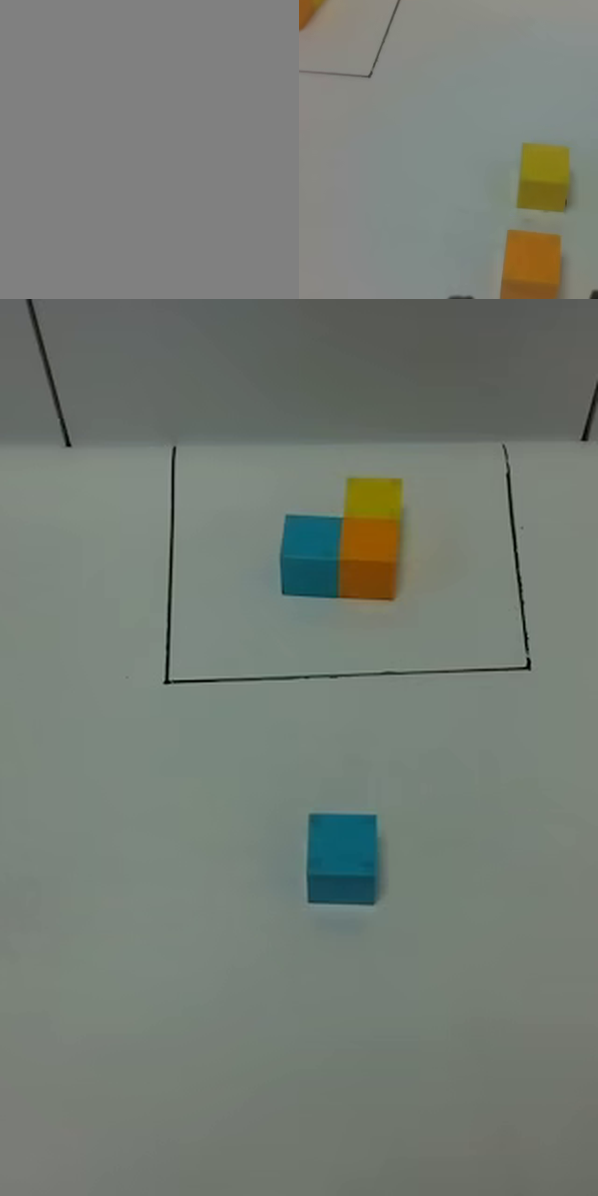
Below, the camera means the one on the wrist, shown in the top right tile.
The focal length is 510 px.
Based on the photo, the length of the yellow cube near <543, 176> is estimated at 6 cm.
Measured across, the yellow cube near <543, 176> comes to 4 cm.
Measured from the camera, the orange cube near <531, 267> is 35 cm away.
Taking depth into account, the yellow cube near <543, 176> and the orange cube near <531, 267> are 8 cm apart.
